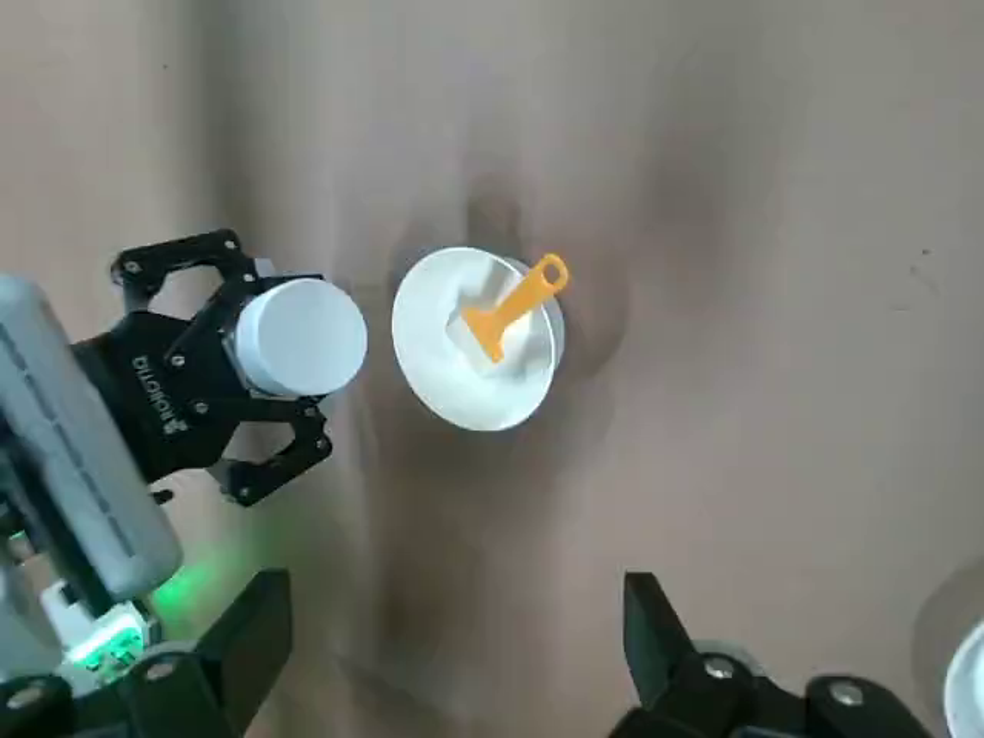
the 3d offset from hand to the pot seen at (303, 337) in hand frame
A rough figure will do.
78 mm left; 56 mm up; 120 mm forward.

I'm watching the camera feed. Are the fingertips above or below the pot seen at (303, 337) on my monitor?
Below.

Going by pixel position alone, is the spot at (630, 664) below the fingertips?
Yes.

